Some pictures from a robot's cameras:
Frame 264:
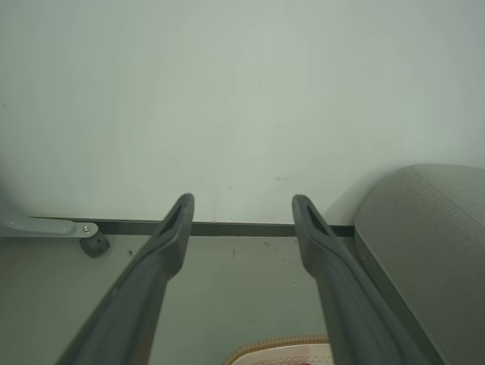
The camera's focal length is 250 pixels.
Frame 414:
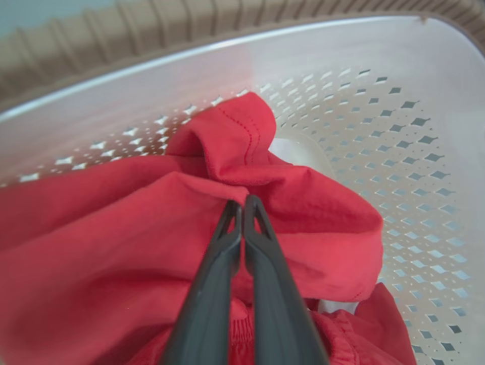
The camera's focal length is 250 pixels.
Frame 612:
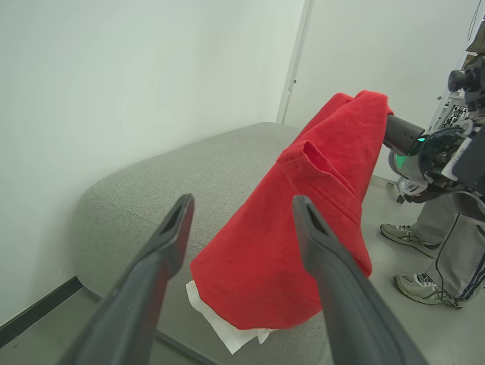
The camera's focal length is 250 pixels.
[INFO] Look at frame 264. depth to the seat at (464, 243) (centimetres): 42.9
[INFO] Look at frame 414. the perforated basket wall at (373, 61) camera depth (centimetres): 14.6
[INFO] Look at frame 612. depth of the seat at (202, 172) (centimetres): 59.1
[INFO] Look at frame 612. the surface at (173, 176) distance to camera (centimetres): 55.9
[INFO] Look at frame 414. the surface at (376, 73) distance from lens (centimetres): 15.4
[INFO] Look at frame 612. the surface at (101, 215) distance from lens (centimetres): 46.3
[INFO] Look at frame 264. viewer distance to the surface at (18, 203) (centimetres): 54.7
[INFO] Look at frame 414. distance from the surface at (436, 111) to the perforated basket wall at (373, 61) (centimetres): 5.0
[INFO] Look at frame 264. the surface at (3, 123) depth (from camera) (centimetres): 44.7
